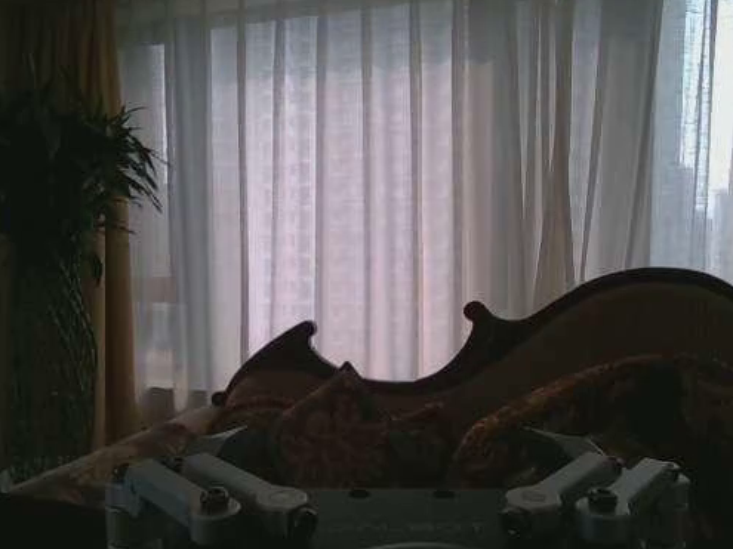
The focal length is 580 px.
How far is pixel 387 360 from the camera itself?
8.172ft

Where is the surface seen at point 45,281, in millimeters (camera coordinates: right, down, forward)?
(-1135, 26, 2025)

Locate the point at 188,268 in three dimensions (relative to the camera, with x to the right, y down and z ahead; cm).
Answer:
(-84.2, -2.7, 274.5)

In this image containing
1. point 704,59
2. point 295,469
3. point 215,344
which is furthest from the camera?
point 215,344

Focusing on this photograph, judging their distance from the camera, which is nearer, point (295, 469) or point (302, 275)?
point (295, 469)

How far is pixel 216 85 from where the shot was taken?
105.85 inches

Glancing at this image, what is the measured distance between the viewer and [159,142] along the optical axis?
2765 millimetres

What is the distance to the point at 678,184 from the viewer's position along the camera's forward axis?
220.0 centimetres

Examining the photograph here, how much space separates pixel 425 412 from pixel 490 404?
0.196m

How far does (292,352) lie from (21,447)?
106.1cm

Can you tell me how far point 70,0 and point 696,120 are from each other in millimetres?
2762

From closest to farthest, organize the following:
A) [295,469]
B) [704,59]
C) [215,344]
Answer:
[295,469] < [704,59] < [215,344]

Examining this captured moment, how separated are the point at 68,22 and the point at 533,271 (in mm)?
2411

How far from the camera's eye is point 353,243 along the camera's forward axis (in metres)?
2.522

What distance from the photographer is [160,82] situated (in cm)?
277.7

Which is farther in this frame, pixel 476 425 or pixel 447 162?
pixel 447 162

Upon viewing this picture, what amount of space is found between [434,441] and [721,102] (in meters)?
1.666

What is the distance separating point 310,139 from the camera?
101.04 inches

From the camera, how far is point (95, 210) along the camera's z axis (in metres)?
2.087

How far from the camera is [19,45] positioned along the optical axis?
110.79 inches

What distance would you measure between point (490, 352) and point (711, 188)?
113.3cm

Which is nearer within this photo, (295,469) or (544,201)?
(295,469)

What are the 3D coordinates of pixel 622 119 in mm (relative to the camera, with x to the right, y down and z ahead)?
(977, -592, 2246)
